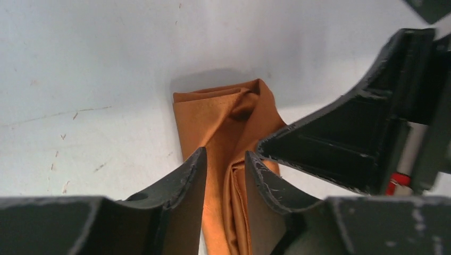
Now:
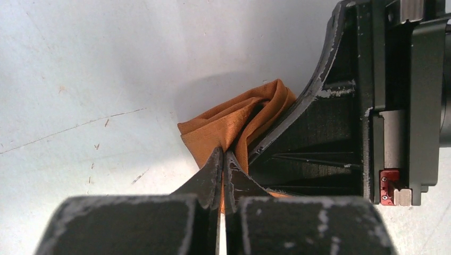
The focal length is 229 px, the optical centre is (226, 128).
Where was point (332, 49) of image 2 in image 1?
moved
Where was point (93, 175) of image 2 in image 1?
[56, 162]
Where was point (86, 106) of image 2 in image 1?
[57, 100]
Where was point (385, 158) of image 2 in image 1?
moved
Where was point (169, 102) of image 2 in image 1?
[135, 103]
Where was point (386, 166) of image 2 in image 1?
moved
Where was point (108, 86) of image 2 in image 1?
[80, 84]
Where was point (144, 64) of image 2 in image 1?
[115, 68]
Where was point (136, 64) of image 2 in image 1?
[108, 68]
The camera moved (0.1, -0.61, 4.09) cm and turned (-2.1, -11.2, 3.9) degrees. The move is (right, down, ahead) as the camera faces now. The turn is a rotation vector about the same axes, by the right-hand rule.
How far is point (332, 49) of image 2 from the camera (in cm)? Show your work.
Match in image 1: it moved, so can't triangulate
Estimated depth ≈ 10.6 cm
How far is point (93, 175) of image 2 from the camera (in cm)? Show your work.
Match in image 1: (56, 162)
Lens distortion: small
With the camera's turn undone = (56, 162) rotated by (2.1, 11.2, -3.9) degrees = (120, 159)
Disparity in x = 120 - 93 = 27 px
Pixels from centre = 120 - 226 = -106 px
Depth = (focal length * move right - pixels from centre * move ahead) / disparity = (229 * 0.1 - (-106) * 4.09) / 27 = (22.9 - (-433.54)) / 27 = 456.44 / 27 = 16.9 cm
